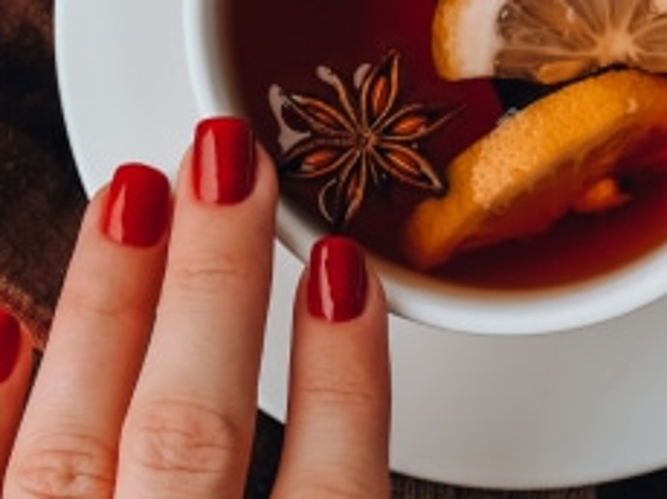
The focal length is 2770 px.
Question: Tell me if the star anise pod located at (358, 137) is wider than 50 millimetres.
[a] No [b] Yes
Answer: a

Question: Say the depth of the star anise pod located at (358, 137).
[a] 830 millimetres [b] 236 millimetres [c] 443 millimetres [d] 1557 millimetres
Answer: c

